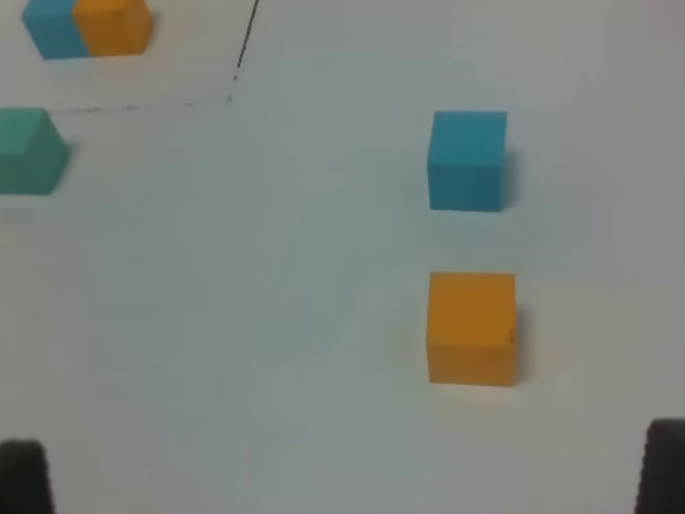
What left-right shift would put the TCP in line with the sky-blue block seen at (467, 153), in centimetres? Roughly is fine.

8 cm right

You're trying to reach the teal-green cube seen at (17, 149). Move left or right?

left

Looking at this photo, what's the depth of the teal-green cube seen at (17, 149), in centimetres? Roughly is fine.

47 cm

